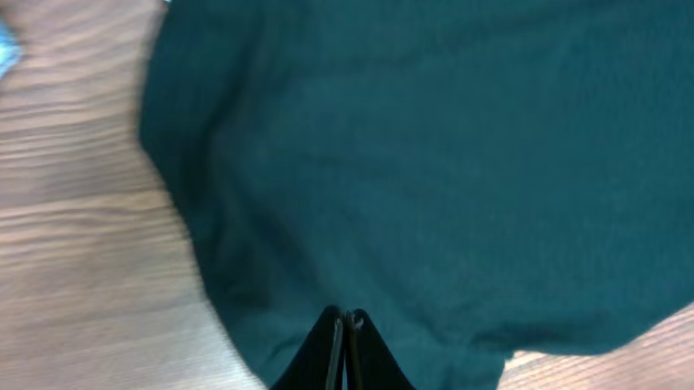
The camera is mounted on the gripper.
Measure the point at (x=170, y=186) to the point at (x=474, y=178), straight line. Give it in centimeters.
19.5 cm.
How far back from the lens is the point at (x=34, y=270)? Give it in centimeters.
20.4 cm.
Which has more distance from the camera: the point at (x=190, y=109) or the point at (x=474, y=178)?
The point at (x=474, y=178).
